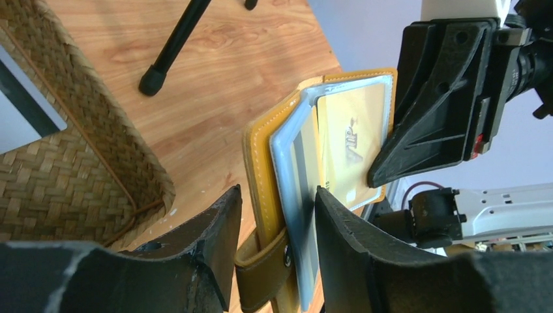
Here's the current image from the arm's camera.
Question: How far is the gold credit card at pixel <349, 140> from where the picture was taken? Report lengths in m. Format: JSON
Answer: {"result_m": 0.175}

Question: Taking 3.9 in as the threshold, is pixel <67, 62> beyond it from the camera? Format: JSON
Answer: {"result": true}

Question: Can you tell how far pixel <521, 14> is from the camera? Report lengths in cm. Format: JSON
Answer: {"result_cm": 21.8}

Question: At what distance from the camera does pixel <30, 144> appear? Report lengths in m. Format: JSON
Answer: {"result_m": 0.187}

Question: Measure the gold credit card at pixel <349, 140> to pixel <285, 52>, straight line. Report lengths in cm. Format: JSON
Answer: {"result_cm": 38.1}

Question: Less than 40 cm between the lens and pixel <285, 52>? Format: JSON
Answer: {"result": false}

